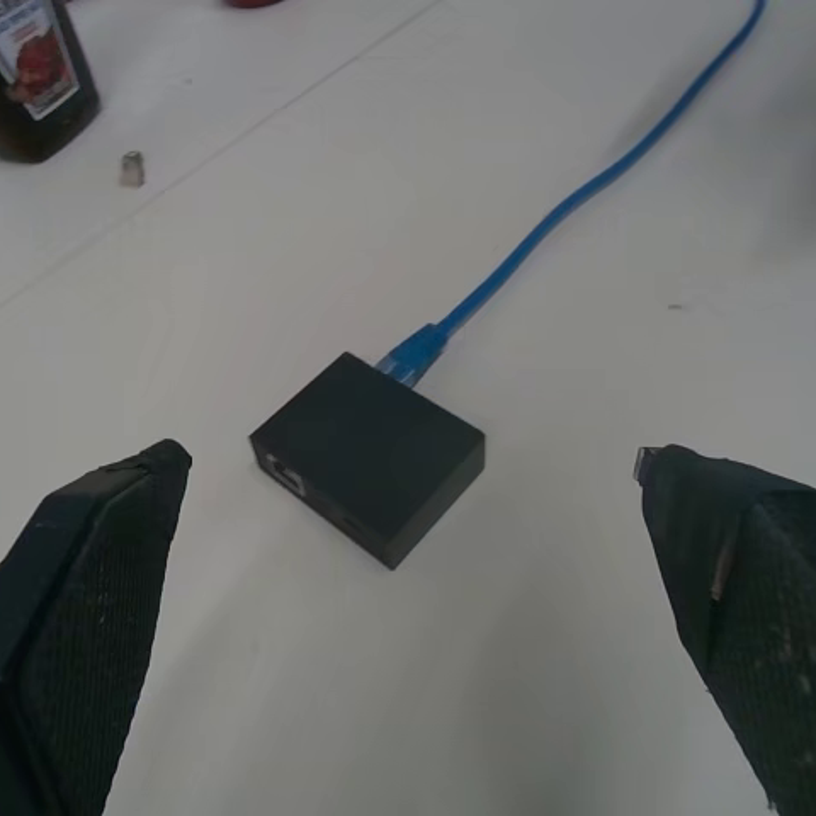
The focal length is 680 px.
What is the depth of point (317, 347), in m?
0.245
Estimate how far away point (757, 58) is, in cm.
33.4
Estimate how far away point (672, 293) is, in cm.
24.1
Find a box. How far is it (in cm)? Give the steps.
Location: (369, 453)
Opposite edges: (298, 394), (447, 509)
Span in the image = √((447 − 298)² + (509 − 394)²) = 188 px
True span ≈ 5.7 cm
Depth = focal length × true span / span in the image = 680 × 5.7 / 188 = 20.6 cm
